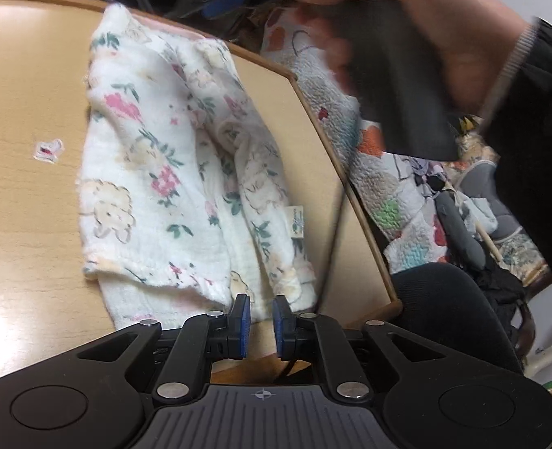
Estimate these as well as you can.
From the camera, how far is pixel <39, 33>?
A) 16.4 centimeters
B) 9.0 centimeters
A
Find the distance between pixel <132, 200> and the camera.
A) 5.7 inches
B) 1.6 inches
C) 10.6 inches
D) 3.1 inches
A
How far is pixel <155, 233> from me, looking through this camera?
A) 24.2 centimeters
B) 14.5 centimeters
B
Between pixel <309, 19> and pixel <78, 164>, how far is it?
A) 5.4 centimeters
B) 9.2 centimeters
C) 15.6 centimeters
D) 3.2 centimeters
C
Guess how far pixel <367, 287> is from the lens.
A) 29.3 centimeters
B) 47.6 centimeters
A
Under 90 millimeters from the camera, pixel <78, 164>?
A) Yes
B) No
B
